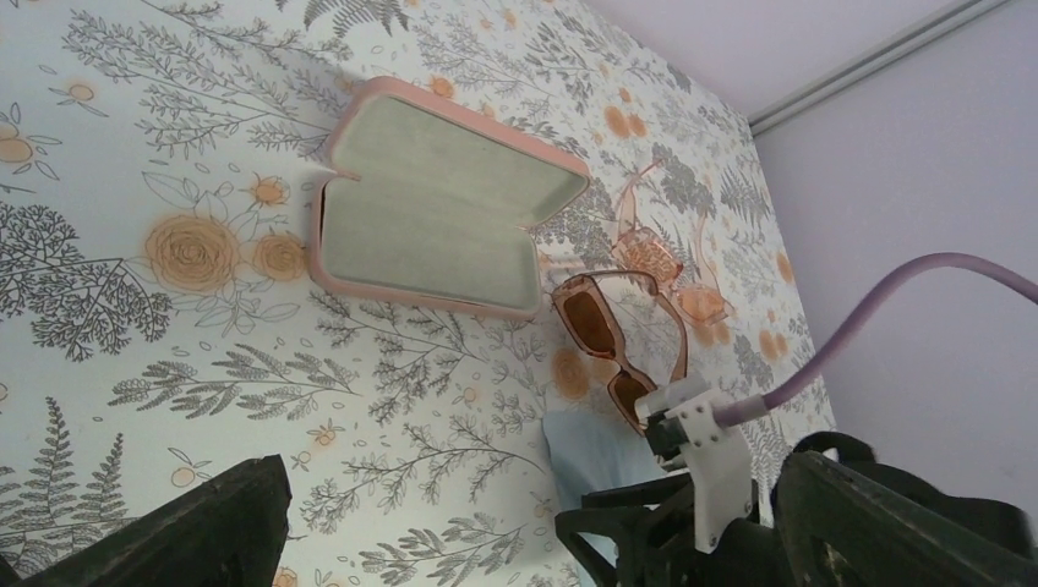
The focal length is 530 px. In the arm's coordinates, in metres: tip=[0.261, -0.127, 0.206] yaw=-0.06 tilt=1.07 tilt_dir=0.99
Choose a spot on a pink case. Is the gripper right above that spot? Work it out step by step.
Pink case: at (380, 88)
Spot straight below the gripper: (230, 515)
Error right in the picture ≈ 0.008 m
Error up in the picture ≈ 0.193 m
Picture right, in the arm's axes = (cos(yaw), sin(yaw)) = (cos(-0.06), sin(-0.06)) = (0.998, -0.060)
Picture up, in the arm's axes = (-sin(yaw), cos(yaw)) = (0.060, 0.998)
Move = error right × picture right + error up × picture up = 0.008 × (0.998, -0.060) + 0.193 × (0.060, 0.998) = (0.020, 0.192) m
Target = tip + move = (0.261, -0.127) + (0.020, 0.192) = (0.281, 0.065) m
Length of the move = √(0.020² + 0.192²) = 0.193 m
Lined up (within 0.02 m)? 0.193 ≥ 0.02, so no
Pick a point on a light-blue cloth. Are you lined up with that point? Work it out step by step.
Light-blue cloth: at (604, 459)
Spot straight below the gripper: (230, 515)
Error right in the picture ≈ 0.251 m
Error up in the picture ≈ 0.044 m
Picture right, in the arm's axes = (cos(yaw), sin(yaw)) = (cos(-0.06), sin(-0.06)) = (0.998, -0.060)
Picture up, in the arm's axes = (-sin(yaw), cos(yaw)) = (0.060, 0.998)
Move = error right × picture right + error up × picture up = 0.251 × (0.998, -0.060) + 0.044 × (0.060, 0.998) = (0.253, 0.029) m
Target = tip + move = (0.261, -0.127) + (0.253, 0.029) = (0.514, -0.098) m
Length of the move = √(0.253² + 0.029²) = 0.255 m
Lined up (within 0.02 m)? 0.255 ≥ 0.02, so no
